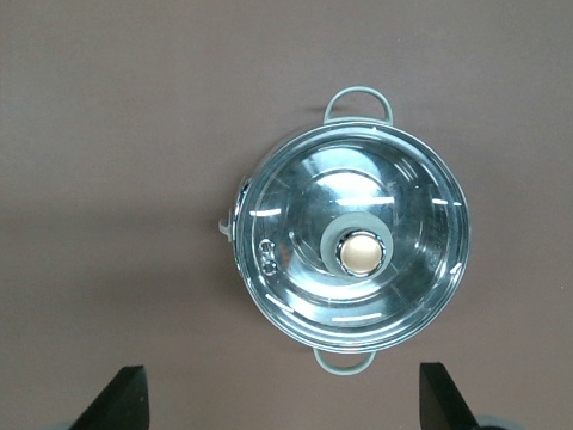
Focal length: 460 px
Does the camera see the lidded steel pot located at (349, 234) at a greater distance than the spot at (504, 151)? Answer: No
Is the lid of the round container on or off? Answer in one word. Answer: On
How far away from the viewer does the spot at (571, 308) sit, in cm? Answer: 61.5 cm
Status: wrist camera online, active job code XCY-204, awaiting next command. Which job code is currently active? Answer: The active job code is XCY-204.
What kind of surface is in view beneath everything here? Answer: It is a plain, smooth brownish-grey surface.
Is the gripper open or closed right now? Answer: The gripper is open, with its two dark fingers spread wide apart.
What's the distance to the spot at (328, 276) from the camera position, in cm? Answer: 54.7 cm
